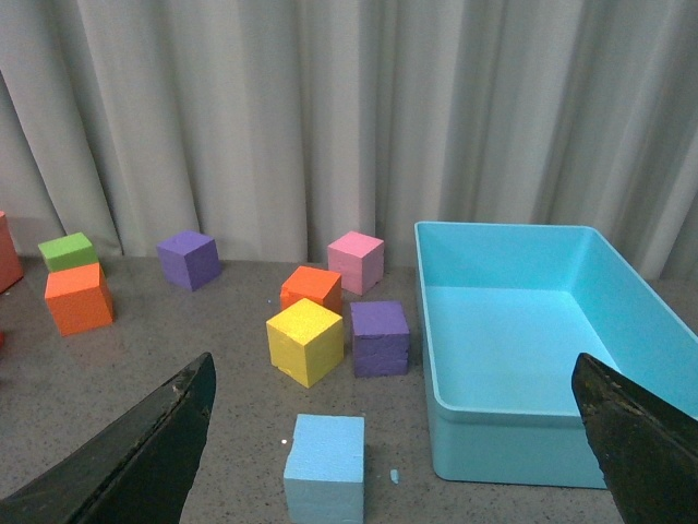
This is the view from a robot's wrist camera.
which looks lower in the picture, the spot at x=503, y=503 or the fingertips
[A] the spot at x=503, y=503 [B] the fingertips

A

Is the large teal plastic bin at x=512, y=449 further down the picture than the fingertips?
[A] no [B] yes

B

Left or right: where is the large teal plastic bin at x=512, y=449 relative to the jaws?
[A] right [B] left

A

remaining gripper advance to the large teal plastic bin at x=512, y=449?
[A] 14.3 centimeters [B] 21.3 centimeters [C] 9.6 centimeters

A

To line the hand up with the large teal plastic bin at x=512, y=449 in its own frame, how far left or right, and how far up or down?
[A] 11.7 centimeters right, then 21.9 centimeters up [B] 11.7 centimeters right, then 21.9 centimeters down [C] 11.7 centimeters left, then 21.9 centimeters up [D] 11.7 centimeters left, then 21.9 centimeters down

B

